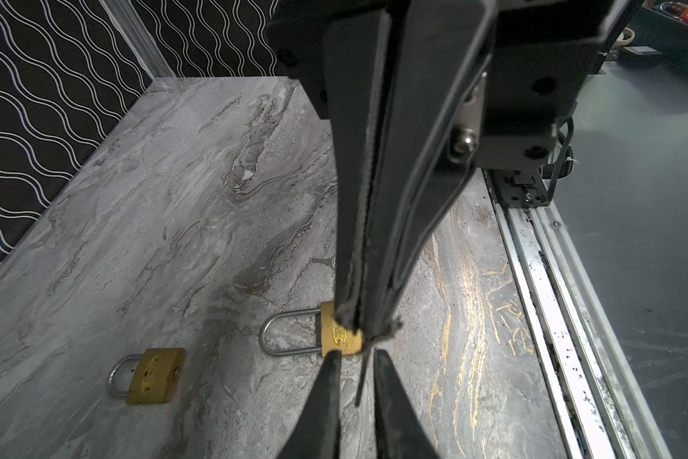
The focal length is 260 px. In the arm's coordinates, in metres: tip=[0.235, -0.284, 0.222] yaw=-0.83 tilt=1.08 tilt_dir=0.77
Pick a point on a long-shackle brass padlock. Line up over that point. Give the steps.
Long-shackle brass padlock: pixel (343, 341)
Where the gripper would land: (357, 366)
Gap right in the picture ≈ -0.029 m
Gap up in the picture ≈ 0.048 m
Picture right, in the arm's axes = (cos(yaw), sin(yaw)) = (cos(-0.83), sin(-0.83)) = (0.675, -0.738)
Picture up, in the arm's axes = (-sin(yaw), cos(yaw)) = (0.738, 0.675)
Move = gap right × picture right + gap up × picture up = -0.029 × (0.675, -0.738) + 0.048 × (0.738, 0.675) = (0.016, 0.054) m
Goal = tip + move = (0.235, -0.284) + (0.016, 0.054) = (0.251, -0.230) m
Length of the move = √(0.016² + 0.054²) = 0.056 m
Lined up to begin with (within 0.02 m)? 0.056 ≥ 0.02, so no
